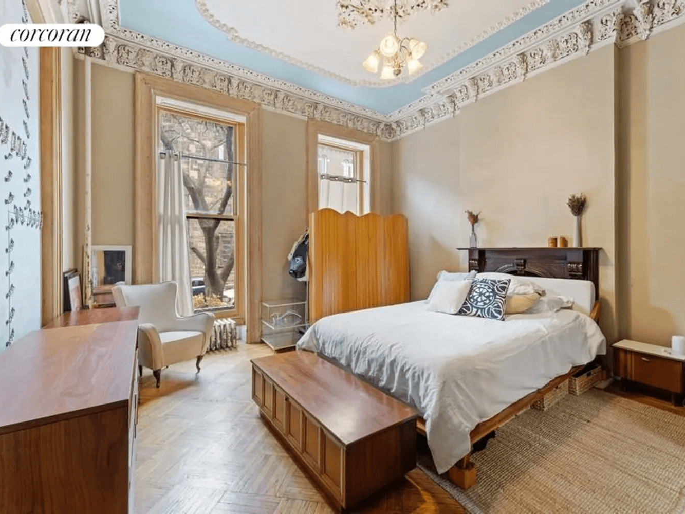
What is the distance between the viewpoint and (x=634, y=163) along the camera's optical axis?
9.08 ft

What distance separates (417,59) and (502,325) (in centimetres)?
222

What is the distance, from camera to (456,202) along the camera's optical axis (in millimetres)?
4367

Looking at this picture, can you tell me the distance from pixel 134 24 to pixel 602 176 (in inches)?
186

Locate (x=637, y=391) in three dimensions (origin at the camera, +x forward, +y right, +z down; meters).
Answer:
(2.65, 2.64, 1.20)

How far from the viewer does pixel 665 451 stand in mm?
1841

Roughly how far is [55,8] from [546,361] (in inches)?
163

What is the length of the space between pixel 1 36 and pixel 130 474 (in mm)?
1761

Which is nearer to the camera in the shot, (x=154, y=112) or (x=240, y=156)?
(x=154, y=112)

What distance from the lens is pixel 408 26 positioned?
2920 mm

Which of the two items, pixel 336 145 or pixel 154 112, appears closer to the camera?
pixel 154 112

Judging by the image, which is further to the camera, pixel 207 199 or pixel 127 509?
pixel 207 199

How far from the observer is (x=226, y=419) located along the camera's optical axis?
2.39 metres

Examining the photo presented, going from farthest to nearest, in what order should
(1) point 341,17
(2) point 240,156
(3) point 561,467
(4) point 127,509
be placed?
(2) point 240,156, (1) point 341,17, (3) point 561,467, (4) point 127,509

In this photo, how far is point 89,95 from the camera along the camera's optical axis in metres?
3.12

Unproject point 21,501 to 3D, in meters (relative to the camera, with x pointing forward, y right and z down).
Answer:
(0.75, -0.72, 0.55)

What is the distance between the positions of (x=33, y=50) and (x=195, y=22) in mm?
1566

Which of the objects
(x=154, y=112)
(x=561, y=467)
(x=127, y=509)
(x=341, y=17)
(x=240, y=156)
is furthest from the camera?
(x=240, y=156)

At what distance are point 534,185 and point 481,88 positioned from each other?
1460 mm

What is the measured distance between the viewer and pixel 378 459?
155 cm

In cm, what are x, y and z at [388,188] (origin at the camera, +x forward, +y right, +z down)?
(549, 83, -122)

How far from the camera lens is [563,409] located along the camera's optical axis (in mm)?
2369

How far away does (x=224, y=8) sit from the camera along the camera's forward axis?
9.23 ft
